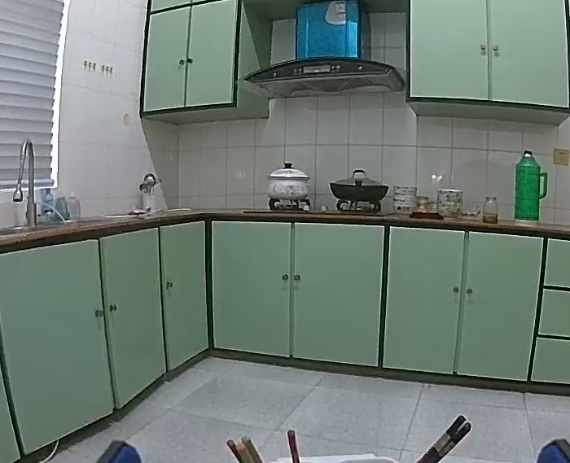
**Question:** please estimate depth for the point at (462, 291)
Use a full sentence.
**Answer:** In camera coordinates, the point at (462, 291) has a depth of 2.17 m.

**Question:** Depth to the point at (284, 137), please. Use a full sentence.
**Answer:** The distance between the camera and the point at (284, 137) comes out to 3.03 m.

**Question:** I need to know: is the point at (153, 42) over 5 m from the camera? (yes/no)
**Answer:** no

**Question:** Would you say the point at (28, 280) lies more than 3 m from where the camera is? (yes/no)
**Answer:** no

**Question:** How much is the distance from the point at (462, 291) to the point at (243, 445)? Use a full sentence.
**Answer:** The segment joining the point at (462, 291) and the point at (243, 445) has a length of 1.99 m.

